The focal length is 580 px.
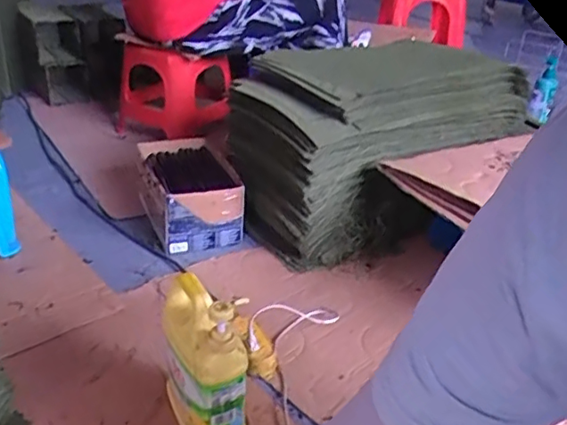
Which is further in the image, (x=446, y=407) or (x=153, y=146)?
(x=153, y=146)

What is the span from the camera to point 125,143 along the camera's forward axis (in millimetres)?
1725

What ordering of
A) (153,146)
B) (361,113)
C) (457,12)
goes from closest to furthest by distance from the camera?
(361,113) < (153,146) < (457,12)

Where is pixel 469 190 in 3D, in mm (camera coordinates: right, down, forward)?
(325, -39, 1007)

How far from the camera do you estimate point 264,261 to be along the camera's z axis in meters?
1.188

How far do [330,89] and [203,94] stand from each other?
2.704ft

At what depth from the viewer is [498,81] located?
129.3cm

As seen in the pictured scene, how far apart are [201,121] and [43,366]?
1086 millimetres

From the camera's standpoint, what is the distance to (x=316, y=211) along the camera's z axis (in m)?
1.114

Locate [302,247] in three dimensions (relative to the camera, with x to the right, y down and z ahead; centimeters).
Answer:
(3.9, 7.0, 116.0)

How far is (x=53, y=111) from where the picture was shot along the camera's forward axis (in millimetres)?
1847

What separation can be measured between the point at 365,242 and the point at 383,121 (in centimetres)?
25.0

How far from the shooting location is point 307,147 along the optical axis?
42.54 inches

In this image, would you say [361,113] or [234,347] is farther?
[361,113]

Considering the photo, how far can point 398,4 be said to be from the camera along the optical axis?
2211 mm

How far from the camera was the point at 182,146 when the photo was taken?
1.377 metres

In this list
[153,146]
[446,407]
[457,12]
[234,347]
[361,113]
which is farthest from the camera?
[457,12]

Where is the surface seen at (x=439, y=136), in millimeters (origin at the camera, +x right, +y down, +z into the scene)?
(334, -162, 1229)

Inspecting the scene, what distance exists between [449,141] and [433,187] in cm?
30.7

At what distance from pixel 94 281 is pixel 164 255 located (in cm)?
15.7

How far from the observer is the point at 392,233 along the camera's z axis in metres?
1.213

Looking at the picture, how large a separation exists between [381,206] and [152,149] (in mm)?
555

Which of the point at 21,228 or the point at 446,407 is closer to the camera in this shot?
the point at 446,407
